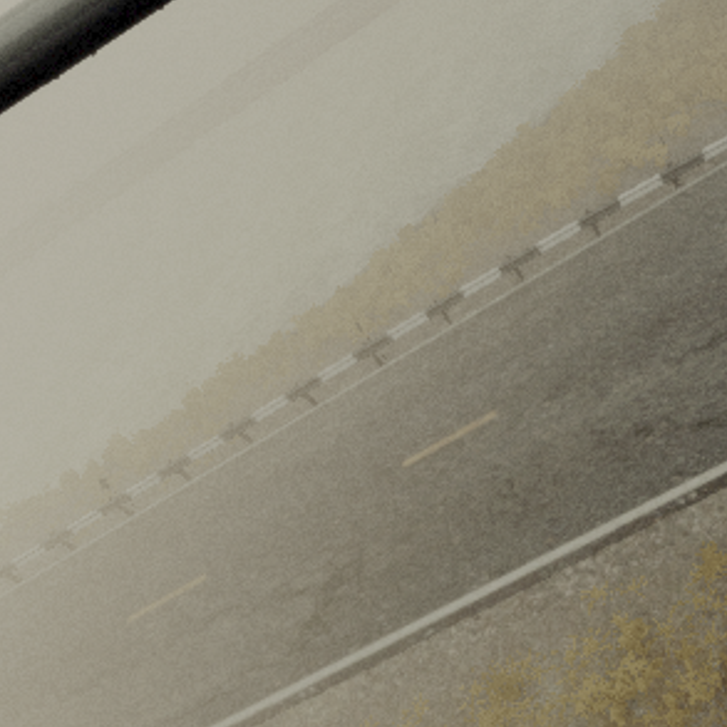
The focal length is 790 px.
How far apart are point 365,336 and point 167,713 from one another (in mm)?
9929

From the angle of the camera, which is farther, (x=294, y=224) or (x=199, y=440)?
(x=294, y=224)

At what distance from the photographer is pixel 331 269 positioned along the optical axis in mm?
25874

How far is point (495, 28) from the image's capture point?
31.9 m

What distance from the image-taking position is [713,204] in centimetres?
1602

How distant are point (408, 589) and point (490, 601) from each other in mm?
1701

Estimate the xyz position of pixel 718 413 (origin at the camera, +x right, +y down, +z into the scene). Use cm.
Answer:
(590, 82, 1261)

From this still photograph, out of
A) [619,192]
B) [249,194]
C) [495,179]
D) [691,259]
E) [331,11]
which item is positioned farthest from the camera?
[331,11]

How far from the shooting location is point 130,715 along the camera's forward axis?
16.4 m

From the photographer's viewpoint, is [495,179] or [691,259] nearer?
[691,259]

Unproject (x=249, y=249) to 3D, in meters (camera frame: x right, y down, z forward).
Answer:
(-4.30, -4.46, 31.59)

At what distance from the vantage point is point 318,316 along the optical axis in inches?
869

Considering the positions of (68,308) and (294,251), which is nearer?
(294,251)

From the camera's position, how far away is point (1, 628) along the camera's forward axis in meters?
21.6

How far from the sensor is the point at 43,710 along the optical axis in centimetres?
1813

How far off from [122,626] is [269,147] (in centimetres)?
2649

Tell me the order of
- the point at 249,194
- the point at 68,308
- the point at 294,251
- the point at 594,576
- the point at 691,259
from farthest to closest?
the point at 68,308
the point at 249,194
the point at 294,251
the point at 691,259
the point at 594,576

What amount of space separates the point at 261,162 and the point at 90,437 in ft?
53.7

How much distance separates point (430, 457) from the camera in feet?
52.5

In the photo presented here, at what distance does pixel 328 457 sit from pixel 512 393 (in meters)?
4.64
